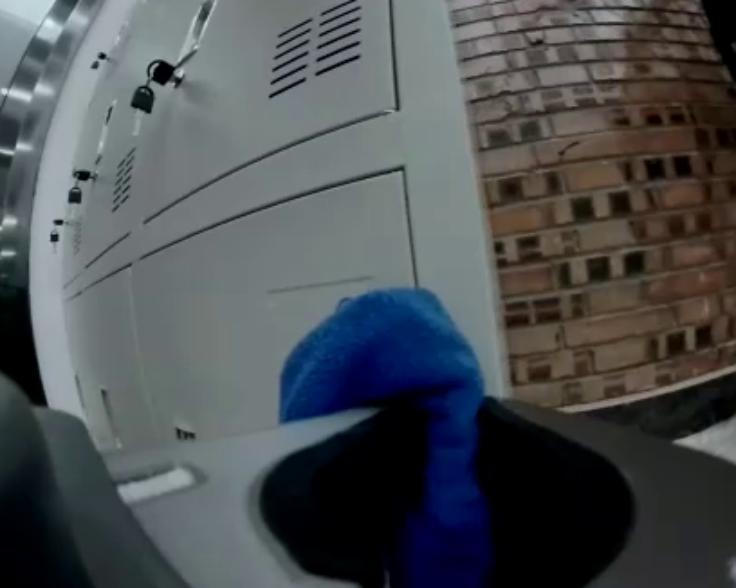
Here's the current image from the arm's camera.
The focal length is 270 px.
Tell me the distance between the camera and the brick wall at pixel <666, 166>. (Unit: centimeters) -> 29.1
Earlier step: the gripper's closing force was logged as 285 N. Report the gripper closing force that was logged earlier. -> The logged gripper closing force was 285 N.
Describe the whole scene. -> A blue, soft-looking cloth is at the gripper in the foreground, in front of pale grey metal lockers with vents and keys hanging from their locks. To the right is a wall with a brick pattern in reddish and tan tones, and a shiny metallic surface shows at the far left.
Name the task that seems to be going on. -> Handling a blue cloth, perhaps for wiping
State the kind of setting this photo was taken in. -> An indoor area with lockers
what depth is the point at <401, 145> at
(Unit: centimeters) -> 11.4
